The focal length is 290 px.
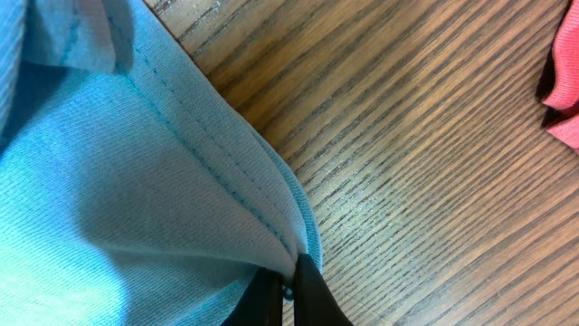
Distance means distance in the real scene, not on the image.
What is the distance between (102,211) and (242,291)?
4.7cm

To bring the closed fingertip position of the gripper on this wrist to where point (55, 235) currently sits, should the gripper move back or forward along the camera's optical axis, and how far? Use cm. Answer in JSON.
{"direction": "back", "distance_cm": 1.7}

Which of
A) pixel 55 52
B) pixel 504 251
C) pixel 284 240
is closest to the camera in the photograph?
pixel 55 52

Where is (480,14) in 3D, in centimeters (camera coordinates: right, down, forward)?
(5.5, -4.2, 8.2)

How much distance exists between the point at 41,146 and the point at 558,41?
147mm

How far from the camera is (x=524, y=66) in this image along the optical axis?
0.294 feet

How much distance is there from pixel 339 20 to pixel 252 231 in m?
0.063

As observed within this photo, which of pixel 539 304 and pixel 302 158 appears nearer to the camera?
pixel 302 158

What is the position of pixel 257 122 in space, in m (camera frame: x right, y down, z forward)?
(-0.008, -0.011, 0.084)

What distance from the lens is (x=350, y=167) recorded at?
0.093m

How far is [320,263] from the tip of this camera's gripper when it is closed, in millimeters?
14

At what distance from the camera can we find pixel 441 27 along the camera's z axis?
0.082 metres

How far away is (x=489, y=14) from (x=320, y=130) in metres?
0.058

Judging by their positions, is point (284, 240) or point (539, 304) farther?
point (539, 304)

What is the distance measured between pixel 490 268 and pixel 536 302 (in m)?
0.034

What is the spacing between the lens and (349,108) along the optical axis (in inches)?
3.41

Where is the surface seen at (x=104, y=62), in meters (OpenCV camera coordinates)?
(-0.044, -0.024, 0.070)

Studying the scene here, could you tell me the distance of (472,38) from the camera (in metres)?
0.084

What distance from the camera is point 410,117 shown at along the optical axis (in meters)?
0.090

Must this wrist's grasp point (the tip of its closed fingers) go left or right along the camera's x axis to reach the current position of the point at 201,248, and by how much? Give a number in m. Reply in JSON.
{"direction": "left", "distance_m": 0.025}

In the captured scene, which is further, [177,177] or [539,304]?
[539,304]

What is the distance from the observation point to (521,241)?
4.48 inches

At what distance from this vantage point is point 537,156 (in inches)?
3.99

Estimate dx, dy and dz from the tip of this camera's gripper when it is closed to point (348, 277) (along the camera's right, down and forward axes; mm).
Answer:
(23, 8, 14)

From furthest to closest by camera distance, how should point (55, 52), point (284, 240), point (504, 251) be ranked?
point (504, 251) → point (284, 240) → point (55, 52)

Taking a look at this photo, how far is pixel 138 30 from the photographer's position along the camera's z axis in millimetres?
70

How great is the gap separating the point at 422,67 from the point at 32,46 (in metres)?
0.100
